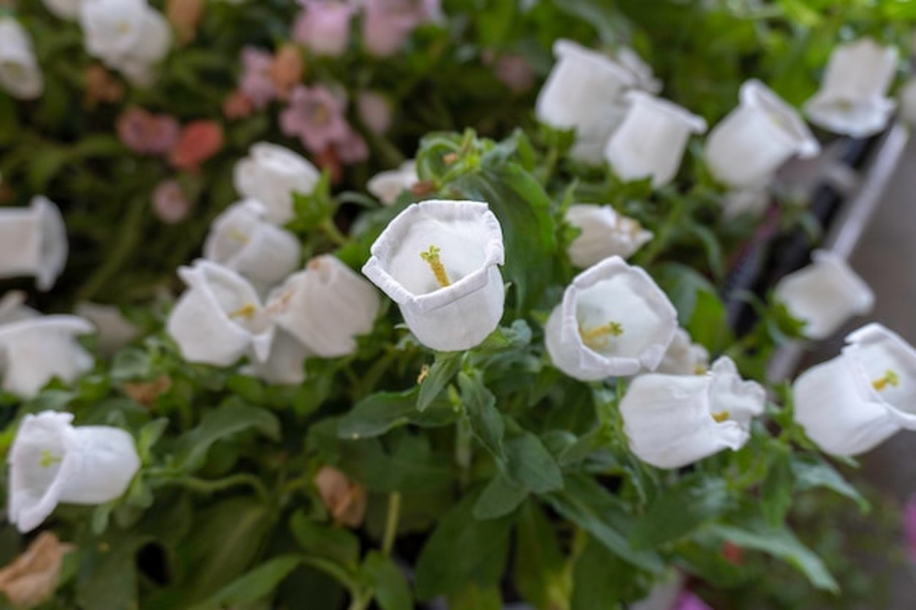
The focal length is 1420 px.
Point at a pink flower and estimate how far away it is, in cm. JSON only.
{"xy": [315, 117], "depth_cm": 71.6}
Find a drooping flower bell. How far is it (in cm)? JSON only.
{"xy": [442, 271], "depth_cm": 44.7}
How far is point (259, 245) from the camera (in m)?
0.559
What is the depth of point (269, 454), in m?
0.572
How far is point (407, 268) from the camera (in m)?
0.453
